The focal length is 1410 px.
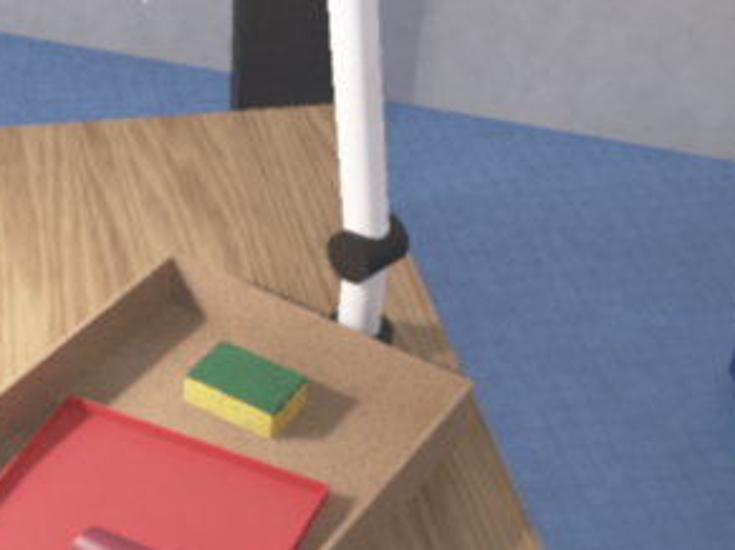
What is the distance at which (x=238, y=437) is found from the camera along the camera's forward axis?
1521 millimetres

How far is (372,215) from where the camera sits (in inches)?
60.41

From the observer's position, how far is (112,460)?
147.0cm

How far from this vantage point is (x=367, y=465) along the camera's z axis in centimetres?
150.6

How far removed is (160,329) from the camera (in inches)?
65.24

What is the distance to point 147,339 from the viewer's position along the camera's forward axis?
1.640 m

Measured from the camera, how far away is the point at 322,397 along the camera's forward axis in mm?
1587

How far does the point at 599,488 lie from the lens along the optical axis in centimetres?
284.3
